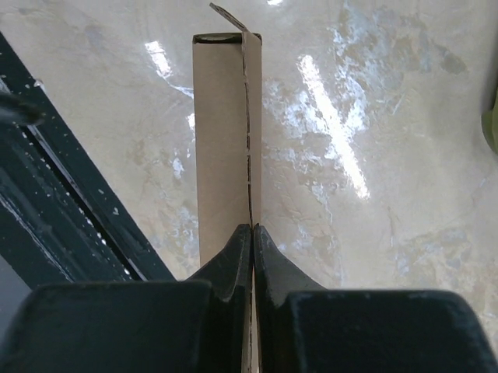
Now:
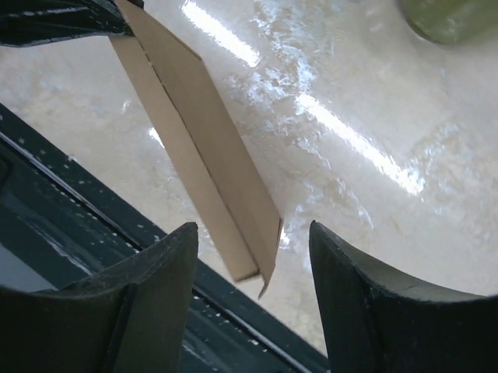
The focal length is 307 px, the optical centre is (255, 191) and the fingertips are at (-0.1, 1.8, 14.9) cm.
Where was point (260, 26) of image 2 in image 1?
[335, 41]
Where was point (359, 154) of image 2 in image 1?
[365, 222]
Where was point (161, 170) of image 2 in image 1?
[149, 148]
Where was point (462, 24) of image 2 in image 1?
out of view
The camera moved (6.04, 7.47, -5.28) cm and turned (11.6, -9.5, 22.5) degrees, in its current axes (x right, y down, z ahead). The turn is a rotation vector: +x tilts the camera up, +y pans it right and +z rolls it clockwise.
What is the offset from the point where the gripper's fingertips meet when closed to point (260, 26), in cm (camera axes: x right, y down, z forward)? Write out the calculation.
In image 1: (335, 41)
Lens distortion: small
With the camera's turn undone = (335, 41) rotated by (-11.6, 9.5, -22.5) degrees = (331, 79)
Parallax in x = 331 - 260 = 71 px
Pixels from centre = 331 - 255 = 76 px
Depth = (focal length · move right - pixels from centre · move ahead) / parallax = (307 · 6.04 - 76 · (-5.28)) / 71 = (1854.28 - (-401.28)) / 71 = 2255.56 / 71 = 31.8 cm
Right of the camera ≈ 0.5 cm
Down from the camera ≈ -17.3 cm
From the fingertips = (right, down, depth) - fingertips = (0.5, -17.3, 31.8) - (-0.1, 1.8, 14.9) = (0.6, -19.1, 16.9) cm
If I closed now, would that point be between the fingertips? no
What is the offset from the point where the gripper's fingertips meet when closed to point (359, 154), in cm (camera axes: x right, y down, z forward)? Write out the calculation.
In image 1: (365, 222)
Lens distortion: small
With the camera's turn undone = (365, 222) rotated by (-11.6, 9.5, -22.5) degrees = (447, 230)
Parallax in x = 447 - 359 = 88 px
Pixels from centre = 447 - 255 = 192 px
Depth = (focal length · move right - pixels from centre · move ahead) / parallax = (307 · 6.04 - 192 · (-5.28)) / 88 = (1854.28 - (-1013.76)) / 88 = 2868.04 / 88 = 32.6 cm
Right of the camera = (x - centre x) · depth / focal length = (359 - 255) · 32.6 / 307 = 11.0 cm
Down from the camera = (y - centre y) · depth / focal length = (154 - 191) · 32.6 / 307 = -3.9 cm
From the fingertips = (right, down, depth) - fingertips = (11.0, -3.9, 32.6) - (-0.1, 1.8, 14.9) = (11.1, -5.7, 17.7) cm
If I closed now, would that point be between the fingertips? no
